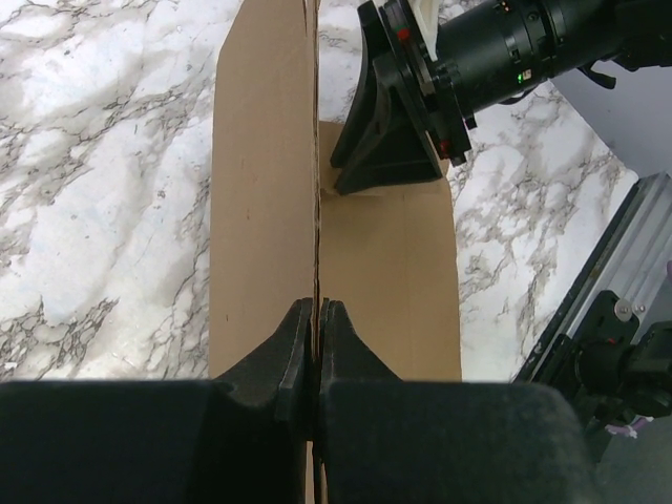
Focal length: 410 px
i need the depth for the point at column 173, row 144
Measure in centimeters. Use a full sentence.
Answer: The estimated depth of the point at column 173, row 144 from the camera is 39.1 centimeters.
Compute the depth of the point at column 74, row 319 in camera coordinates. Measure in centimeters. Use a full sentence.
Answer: In camera coordinates, the point at column 74, row 319 has a depth of 34.9 centimeters.
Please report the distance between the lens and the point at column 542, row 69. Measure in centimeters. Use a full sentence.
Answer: The camera is separated from the point at column 542, row 69 by 23.2 centimeters.
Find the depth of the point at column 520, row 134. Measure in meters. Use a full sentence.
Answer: The range from the camera to the point at column 520, row 134 is 0.522 meters.
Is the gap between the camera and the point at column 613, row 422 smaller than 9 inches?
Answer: no
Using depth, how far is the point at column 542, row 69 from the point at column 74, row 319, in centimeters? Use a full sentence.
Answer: Measured in 3D, the distance from the point at column 542, row 69 to the point at column 74, row 319 is 39.6 centimeters.
